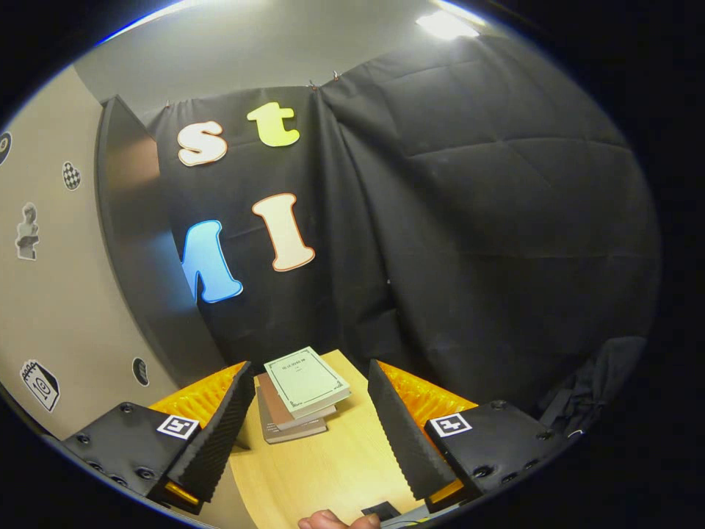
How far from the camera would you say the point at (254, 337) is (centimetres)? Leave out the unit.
79
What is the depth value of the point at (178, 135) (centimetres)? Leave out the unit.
57
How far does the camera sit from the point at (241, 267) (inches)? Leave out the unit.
30
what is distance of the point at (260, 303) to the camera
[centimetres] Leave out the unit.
80
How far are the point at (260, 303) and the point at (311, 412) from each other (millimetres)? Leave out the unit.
488
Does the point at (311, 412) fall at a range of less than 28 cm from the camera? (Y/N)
N
